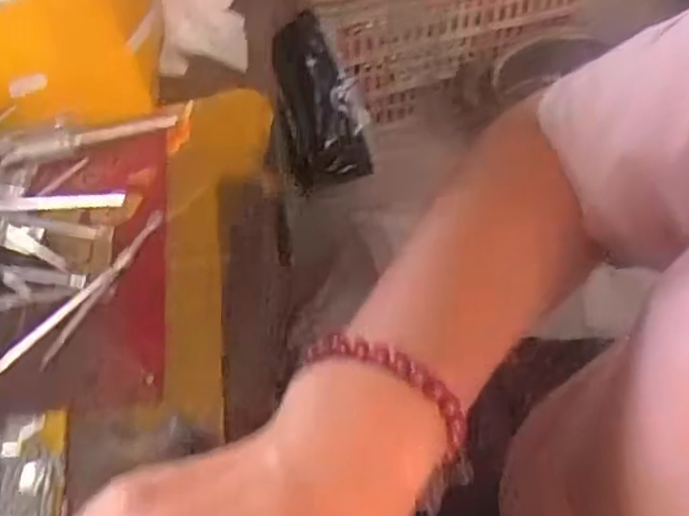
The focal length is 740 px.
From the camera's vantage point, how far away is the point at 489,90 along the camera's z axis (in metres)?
1.22

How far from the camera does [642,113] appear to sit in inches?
11.53

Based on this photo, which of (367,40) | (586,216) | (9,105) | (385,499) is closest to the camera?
(385,499)

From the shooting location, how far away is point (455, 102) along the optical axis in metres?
1.22

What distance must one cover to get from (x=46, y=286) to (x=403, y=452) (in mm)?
191

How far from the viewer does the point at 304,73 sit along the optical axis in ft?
3.09

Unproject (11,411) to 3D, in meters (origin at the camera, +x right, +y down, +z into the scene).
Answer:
(-0.145, 0.066, 0.319)

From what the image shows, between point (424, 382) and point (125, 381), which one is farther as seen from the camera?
point (125, 381)

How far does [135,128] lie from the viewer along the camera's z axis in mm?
404

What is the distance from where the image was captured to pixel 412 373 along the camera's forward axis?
264mm

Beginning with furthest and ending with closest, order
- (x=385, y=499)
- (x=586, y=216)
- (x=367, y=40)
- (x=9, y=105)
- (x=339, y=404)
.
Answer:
(x=367, y=40), (x=9, y=105), (x=586, y=216), (x=339, y=404), (x=385, y=499)

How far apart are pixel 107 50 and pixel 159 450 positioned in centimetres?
19.8

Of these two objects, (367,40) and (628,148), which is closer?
(628,148)

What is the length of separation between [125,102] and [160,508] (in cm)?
24.6

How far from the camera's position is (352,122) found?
0.99 meters

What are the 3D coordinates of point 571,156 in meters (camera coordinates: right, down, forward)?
(0.099, -0.045, 0.326)

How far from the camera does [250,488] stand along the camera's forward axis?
23.4cm

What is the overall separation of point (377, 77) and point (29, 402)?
0.91m

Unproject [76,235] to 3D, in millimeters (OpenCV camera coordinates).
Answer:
(-133, -11, 361)

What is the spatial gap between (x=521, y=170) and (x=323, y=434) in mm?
153

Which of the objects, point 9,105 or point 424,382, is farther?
point 9,105

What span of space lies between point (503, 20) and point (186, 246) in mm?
903

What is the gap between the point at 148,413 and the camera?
0.31 meters
